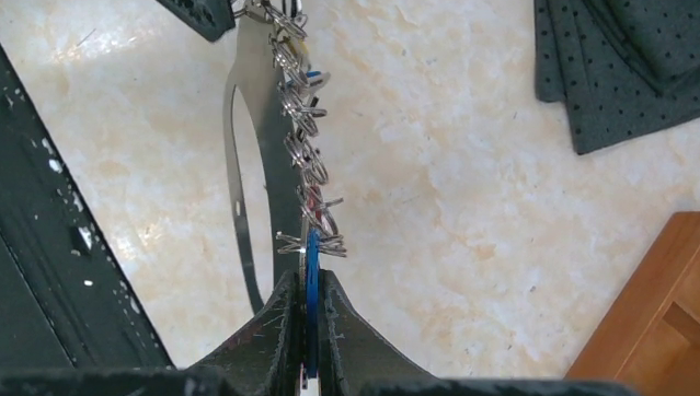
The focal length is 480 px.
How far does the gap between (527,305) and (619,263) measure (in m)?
0.10

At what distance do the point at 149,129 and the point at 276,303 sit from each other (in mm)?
312

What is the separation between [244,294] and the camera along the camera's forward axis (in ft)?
1.25

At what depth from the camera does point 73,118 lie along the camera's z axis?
1.187ft

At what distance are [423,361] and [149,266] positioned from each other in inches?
9.58

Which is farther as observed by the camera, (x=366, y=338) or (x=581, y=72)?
(x=581, y=72)

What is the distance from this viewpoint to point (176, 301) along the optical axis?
0.37 m

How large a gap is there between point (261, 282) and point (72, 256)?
0.15 m

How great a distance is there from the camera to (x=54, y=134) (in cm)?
35.8

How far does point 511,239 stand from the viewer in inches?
16.98

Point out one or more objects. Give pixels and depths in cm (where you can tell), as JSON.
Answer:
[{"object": "pale grey keyring band", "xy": [233, 171]}, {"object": "blue-headed key", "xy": [310, 265], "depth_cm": 12.5}]

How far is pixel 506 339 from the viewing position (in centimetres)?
42.6

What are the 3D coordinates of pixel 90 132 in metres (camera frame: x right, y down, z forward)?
(-0.205, -0.051, 0.364)

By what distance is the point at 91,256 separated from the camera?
14.08 inches

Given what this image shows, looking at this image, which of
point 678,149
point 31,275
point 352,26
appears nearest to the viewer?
point 31,275

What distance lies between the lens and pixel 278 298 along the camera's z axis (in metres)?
0.11

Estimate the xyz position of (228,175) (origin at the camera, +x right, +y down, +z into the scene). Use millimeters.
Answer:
(-100, -18, 384)

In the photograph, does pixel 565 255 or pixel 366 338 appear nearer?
pixel 366 338
